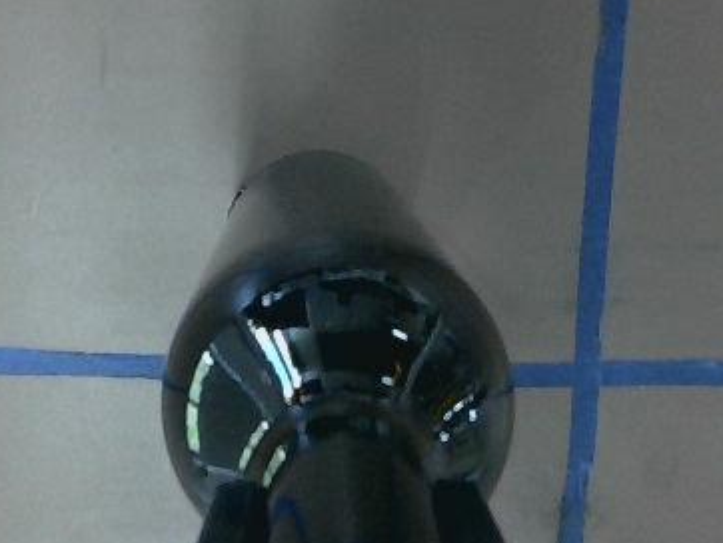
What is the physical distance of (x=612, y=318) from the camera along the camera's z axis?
1.188 ft

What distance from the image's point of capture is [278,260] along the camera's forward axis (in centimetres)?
19.2

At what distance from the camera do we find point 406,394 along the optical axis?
0.179 m

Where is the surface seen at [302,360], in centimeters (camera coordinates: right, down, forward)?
(-1.1, 1.7, 17.8)

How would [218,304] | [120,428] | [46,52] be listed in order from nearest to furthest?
[218,304] < [46,52] < [120,428]

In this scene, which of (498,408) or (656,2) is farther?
(656,2)

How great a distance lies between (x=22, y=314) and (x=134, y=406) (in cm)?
5.6

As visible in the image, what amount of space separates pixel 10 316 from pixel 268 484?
21.7 centimetres

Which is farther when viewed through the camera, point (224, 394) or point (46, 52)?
point (46, 52)

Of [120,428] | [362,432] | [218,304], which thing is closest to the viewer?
[362,432]

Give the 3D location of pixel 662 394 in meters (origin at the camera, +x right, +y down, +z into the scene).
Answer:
(0.115, 0.047, 0.372)

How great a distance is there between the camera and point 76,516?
36.6 centimetres

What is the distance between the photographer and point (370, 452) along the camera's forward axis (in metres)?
0.155

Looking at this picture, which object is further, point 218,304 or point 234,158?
point 234,158

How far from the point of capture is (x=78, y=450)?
14.11 inches

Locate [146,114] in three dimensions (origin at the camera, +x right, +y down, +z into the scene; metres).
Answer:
(-0.078, -0.057, 0.327)

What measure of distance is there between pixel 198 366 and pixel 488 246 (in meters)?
0.185

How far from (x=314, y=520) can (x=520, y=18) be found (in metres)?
0.238

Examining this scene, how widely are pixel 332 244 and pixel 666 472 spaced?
0.785 ft

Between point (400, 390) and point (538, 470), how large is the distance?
0.214 m

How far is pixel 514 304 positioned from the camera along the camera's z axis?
0.357m

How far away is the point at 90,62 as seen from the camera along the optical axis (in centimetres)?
32.0

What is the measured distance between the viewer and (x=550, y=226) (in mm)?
351
